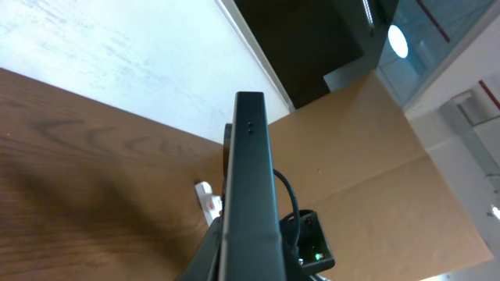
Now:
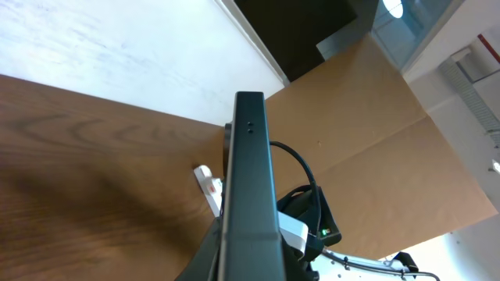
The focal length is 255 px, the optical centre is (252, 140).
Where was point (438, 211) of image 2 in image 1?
[434, 250]
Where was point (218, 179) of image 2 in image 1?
[218, 197]
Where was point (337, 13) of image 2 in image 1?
[346, 50]
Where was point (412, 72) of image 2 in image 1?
[414, 110]
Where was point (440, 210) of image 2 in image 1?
[436, 249]
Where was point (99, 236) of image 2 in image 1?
[100, 240]
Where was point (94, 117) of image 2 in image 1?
[108, 125]
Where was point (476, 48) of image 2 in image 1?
[477, 93]
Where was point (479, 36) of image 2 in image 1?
[480, 81]
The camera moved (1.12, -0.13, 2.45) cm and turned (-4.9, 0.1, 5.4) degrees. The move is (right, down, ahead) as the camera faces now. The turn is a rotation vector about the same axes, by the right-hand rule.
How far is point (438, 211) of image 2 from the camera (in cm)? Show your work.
Same point in image 1: (434, 250)
Lens distortion: small
With the camera's turn undone = (434, 250) rotated by (4.9, -0.1, -5.4) degrees = (436, 208)
Shift in y = 208 - 211 = -3 px, too small to triangulate
Depth ≈ 94.2 cm
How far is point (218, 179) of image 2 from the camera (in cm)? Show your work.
Same point in image 1: (218, 197)
Lens distortion: small
With the camera's turn undone = (218, 197) rotated by (4.9, -0.1, -5.4) degrees = (222, 177)
Shift in x = 222 - 218 = 4 px, too small to triangulate
Depth ≈ 79.1 cm
